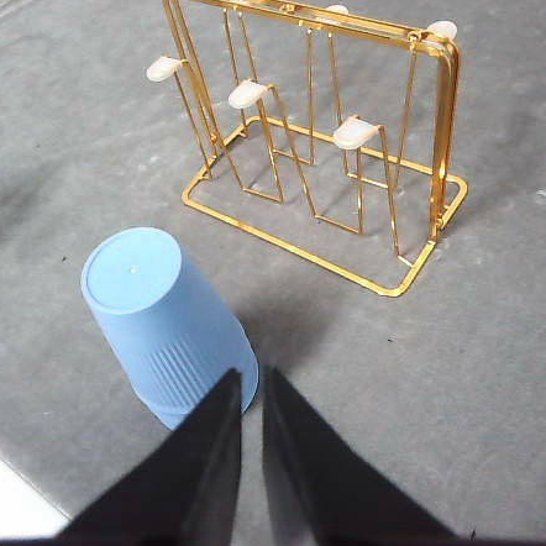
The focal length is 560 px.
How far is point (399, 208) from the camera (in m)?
0.462
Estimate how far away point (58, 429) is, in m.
0.412
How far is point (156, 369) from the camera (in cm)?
31.7
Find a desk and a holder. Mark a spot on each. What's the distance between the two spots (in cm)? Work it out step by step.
Desk: pixel (536, 367), depth ≈ 36.3 cm
Holder: pixel (353, 135), depth ≈ 32.6 cm
Offset in the image plane ≈ 19.0 cm
Depth offset = 36.3 − 32.6 = 3.7 cm
Total distance = √(offset in the image plane² + depth offset²) = √(19.0² + 3.7²) = 19.4 cm
